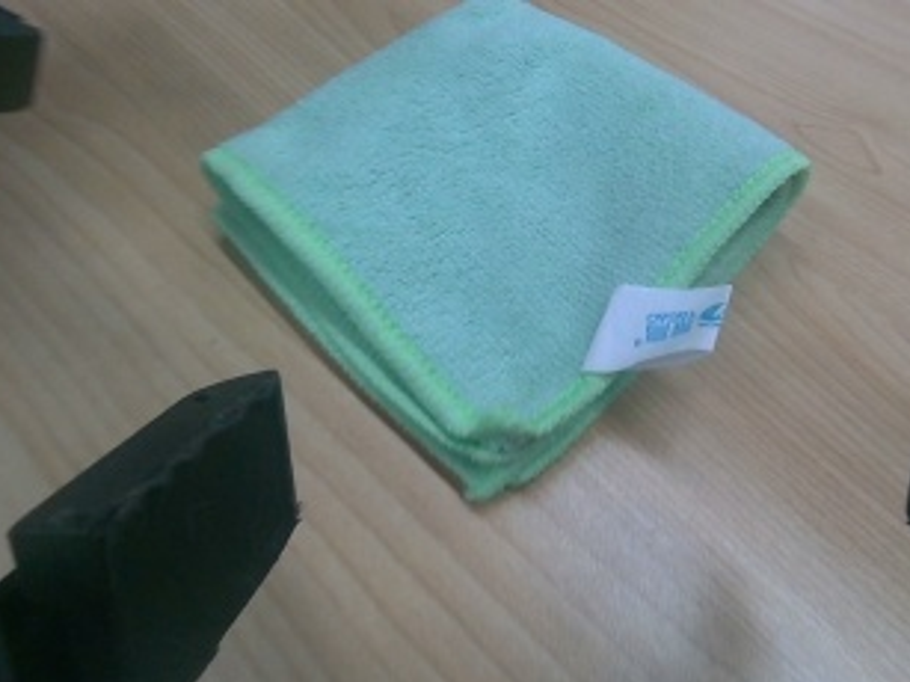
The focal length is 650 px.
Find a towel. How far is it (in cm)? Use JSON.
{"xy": [505, 173], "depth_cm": 16.9}
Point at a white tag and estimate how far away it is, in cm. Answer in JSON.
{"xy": [659, 333], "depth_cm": 14.1}
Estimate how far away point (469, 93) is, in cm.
18.0
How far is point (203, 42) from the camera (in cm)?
23.7
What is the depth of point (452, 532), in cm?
14.8
